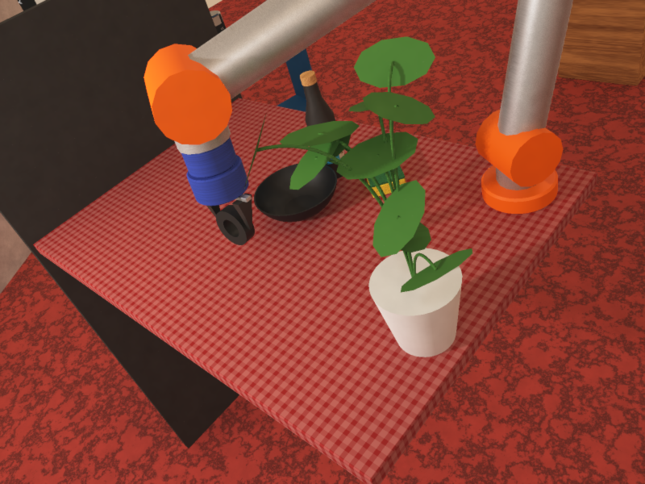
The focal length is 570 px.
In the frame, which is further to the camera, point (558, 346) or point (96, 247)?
point (558, 346)

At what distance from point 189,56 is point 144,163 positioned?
0.820 metres

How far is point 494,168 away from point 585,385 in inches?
40.07

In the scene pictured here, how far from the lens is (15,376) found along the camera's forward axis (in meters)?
2.413

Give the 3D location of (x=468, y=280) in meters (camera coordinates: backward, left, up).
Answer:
(-0.919, -0.234, -0.062)

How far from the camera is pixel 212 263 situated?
1.116 meters

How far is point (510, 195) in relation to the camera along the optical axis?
0.991 metres

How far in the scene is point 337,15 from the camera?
0.723 metres

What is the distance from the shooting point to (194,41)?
4.911 ft

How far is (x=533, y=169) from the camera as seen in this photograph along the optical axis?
0.949 metres

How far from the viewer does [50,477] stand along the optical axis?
6.521 feet

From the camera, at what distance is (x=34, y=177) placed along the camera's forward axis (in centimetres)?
129.6

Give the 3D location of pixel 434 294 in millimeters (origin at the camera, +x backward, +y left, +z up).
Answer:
(-760, -150, -69)

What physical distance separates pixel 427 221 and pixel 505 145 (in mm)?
196

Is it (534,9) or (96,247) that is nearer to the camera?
(534,9)

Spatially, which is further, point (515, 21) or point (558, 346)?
point (558, 346)

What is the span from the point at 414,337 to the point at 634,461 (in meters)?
1.145
